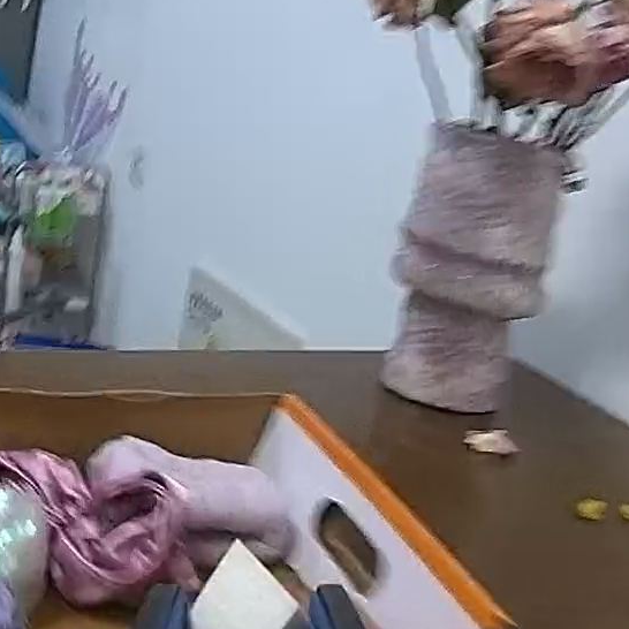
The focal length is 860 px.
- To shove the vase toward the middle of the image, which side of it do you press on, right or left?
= right
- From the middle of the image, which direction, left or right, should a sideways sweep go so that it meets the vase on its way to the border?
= right
